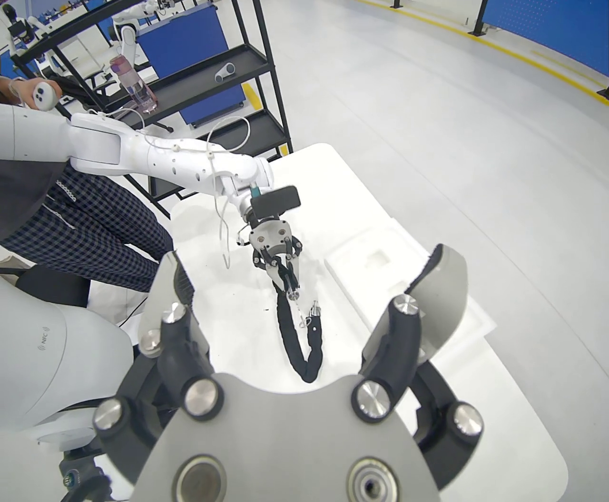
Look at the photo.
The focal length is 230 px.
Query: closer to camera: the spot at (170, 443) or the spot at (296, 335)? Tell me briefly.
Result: The spot at (170, 443).
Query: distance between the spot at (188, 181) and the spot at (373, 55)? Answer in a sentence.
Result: That's roughly 2.8 metres.
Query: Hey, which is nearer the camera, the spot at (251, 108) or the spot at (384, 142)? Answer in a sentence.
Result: The spot at (384, 142) sits closer.
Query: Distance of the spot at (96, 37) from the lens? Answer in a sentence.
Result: I'd say 3.8 metres.
